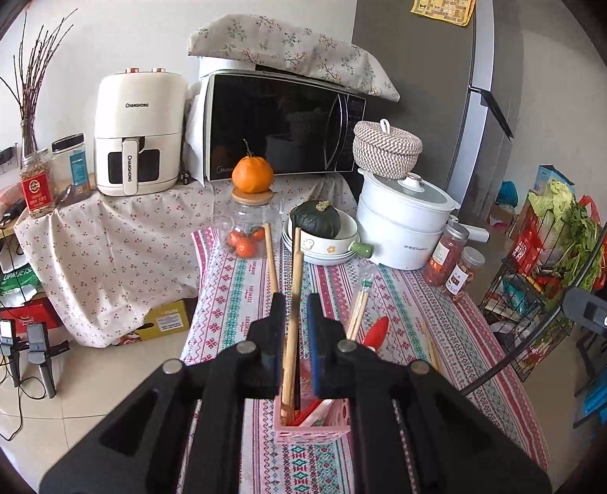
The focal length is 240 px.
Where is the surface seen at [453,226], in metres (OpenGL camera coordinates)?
(0.318, 0.040, -0.432)

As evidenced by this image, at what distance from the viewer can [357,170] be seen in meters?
0.744

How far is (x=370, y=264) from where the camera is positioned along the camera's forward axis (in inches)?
20.75

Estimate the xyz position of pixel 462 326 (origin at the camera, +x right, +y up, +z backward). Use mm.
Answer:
(327, -165, -391)

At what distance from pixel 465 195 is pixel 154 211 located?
2.774ft

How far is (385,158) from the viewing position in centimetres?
46.9

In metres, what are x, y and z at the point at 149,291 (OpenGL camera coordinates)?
(-0.400, -0.119, -0.523)

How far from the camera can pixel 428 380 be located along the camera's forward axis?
0.186 ft

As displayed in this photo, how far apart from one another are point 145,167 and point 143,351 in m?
0.501

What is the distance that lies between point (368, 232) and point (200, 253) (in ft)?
1.327

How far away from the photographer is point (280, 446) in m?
0.202

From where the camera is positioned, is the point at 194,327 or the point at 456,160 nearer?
the point at 194,327

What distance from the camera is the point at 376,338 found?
0.636ft

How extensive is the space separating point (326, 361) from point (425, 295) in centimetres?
47.2

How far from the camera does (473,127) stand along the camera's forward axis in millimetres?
490

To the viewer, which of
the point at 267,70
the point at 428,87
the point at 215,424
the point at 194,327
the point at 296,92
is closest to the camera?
the point at 215,424

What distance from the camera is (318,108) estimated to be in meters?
0.534

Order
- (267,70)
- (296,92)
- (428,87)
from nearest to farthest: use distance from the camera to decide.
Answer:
1. (267,70)
2. (296,92)
3. (428,87)

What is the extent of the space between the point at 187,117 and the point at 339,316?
0.567 metres

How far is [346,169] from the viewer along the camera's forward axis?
2.293 feet

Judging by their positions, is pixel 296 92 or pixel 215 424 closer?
pixel 215 424

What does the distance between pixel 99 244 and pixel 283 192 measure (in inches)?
20.22

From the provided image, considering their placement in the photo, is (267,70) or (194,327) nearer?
(194,327)
